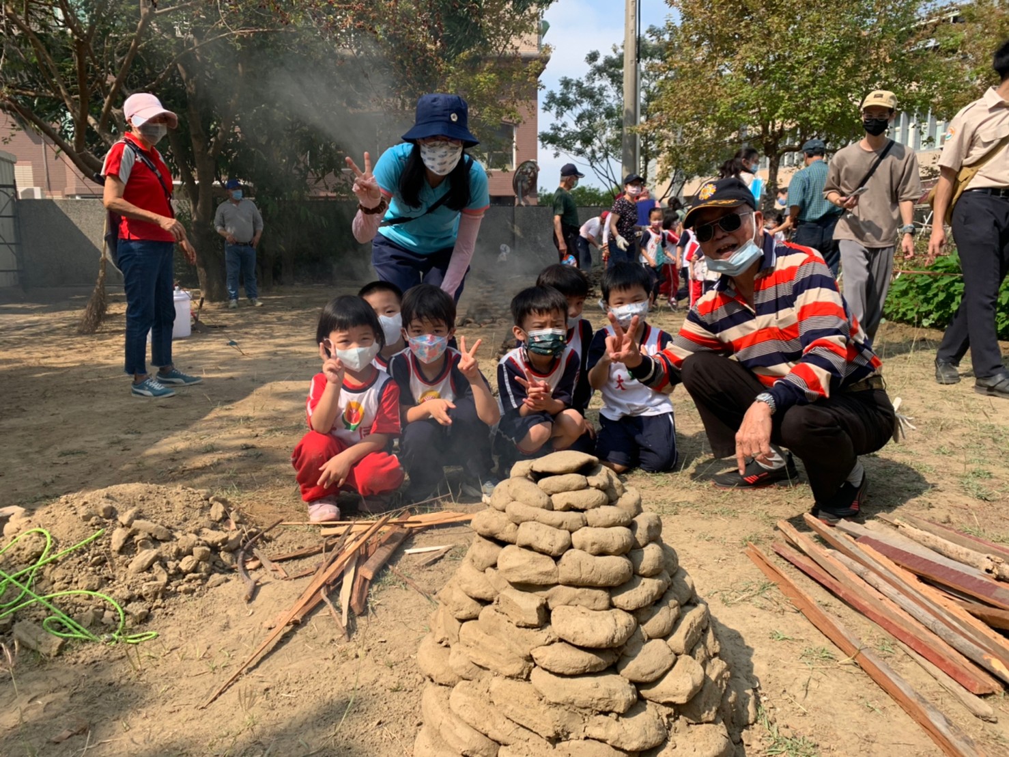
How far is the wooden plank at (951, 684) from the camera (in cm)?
215.8
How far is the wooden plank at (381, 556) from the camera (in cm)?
302.0
